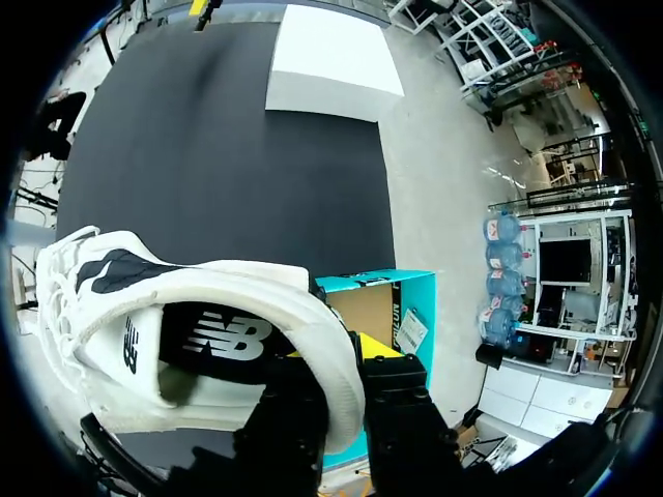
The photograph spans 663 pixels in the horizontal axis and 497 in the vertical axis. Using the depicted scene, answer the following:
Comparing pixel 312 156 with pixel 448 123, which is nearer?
pixel 312 156

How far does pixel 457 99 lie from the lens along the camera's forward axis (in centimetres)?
201.2

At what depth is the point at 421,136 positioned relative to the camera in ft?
5.37

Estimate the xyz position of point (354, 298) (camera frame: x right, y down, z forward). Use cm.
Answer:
(1.8, 10.0, 49.1)

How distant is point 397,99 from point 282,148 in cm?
29.7

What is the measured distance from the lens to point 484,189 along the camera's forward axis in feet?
6.71

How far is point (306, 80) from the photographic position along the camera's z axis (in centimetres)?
32.6

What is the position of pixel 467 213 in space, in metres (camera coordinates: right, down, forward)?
(1.171, -0.398, 1.859)

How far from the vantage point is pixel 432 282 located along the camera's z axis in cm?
40.0

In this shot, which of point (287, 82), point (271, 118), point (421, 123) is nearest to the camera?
point (287, 82)

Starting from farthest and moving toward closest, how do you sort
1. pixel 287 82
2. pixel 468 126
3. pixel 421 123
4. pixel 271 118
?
pixel 468 126 → pixel 421 123 → pixel 271 118 → pixel 287 82

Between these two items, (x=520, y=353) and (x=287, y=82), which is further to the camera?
(x=520, y=353)

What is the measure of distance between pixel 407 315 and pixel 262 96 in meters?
0.64

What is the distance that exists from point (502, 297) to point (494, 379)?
3.782ft

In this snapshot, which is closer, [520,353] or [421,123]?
[421,123]

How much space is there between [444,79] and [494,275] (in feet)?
8.48

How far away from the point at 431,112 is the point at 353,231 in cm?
203.8

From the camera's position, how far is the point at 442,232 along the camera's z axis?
1.69m

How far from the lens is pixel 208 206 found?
368mm

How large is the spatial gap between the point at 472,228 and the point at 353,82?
197.9 centimetres

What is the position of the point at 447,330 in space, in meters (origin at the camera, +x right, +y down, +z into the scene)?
(0.896, 0.682, 1.725)

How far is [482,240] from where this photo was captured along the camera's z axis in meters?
1.97

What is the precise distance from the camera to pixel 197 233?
358 mm
